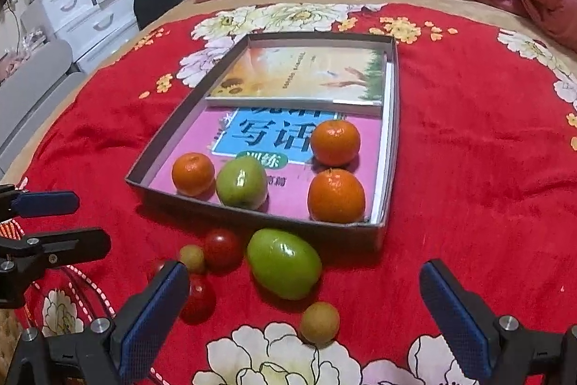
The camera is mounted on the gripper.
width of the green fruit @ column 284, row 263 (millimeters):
51
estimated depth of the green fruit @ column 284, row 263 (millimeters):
176
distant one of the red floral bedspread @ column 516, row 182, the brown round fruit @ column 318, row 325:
red floral bedspread
